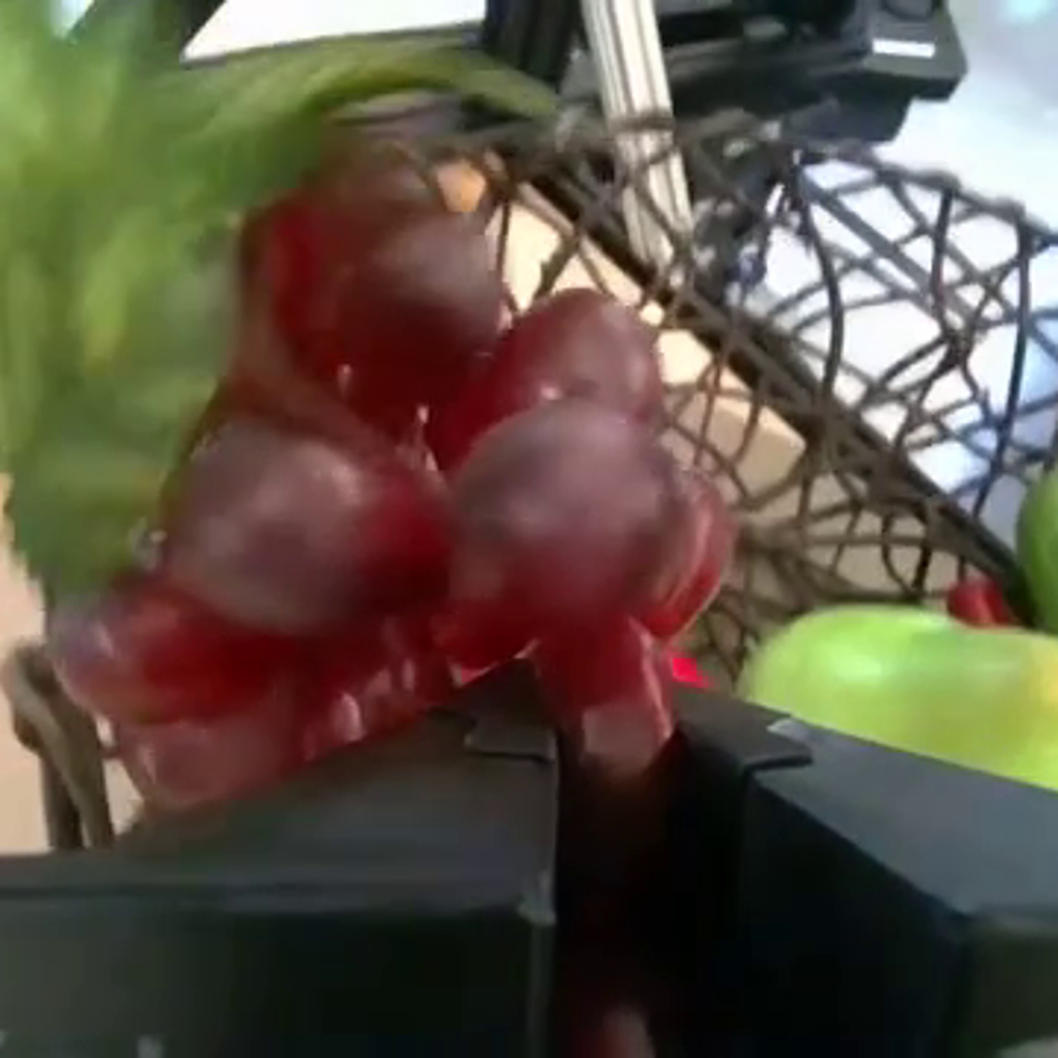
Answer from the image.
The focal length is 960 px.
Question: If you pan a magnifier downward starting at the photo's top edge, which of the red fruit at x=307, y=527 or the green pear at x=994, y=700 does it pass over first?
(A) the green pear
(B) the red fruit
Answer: B

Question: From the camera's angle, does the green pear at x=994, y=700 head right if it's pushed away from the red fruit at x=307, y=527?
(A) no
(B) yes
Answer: B

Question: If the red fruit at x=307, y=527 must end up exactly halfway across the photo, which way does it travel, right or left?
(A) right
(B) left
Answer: A

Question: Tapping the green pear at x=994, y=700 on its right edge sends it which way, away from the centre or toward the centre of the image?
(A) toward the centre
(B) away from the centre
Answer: A

